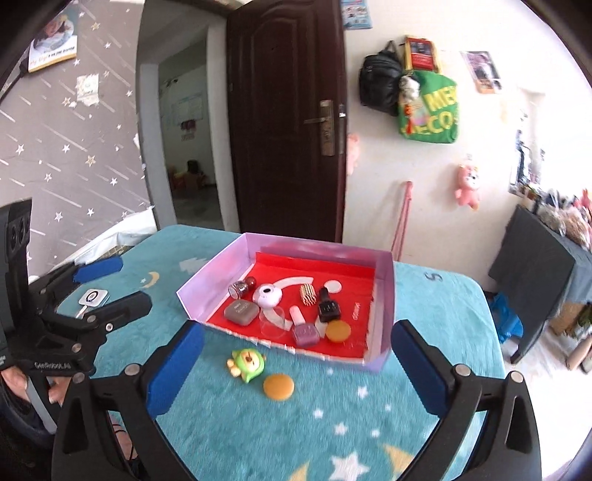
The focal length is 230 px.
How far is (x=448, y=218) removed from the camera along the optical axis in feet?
3.632

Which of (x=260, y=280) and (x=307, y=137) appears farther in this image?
(x=307, y=137)

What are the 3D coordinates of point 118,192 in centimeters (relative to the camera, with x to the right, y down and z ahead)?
(-62.8, -22.4, 59.2)

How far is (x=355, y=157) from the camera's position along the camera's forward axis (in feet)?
3.721

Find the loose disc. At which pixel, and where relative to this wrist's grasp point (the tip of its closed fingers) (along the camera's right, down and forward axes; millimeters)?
(278, 387), offset (-22, 119, 108)

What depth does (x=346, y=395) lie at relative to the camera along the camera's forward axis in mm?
238

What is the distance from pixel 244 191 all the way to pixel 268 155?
0.353 m

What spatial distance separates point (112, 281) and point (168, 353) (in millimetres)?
564

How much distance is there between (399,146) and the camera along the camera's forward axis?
1.031 metres

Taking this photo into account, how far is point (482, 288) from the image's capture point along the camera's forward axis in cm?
122.1

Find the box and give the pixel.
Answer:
(384, 296)

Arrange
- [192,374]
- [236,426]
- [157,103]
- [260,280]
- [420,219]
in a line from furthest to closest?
[157,103] → [420,219] → [260,280] → [192,374] → [236,426]

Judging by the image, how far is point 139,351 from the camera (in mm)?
283

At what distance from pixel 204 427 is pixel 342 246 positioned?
368 millimetres

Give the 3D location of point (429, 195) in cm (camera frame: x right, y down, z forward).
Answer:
(75.1, -34.8, 109.4)

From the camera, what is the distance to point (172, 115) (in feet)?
11.587

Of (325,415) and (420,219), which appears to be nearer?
(325,415)

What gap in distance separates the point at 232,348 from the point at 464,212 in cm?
136.6

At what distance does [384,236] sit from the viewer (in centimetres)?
134.3
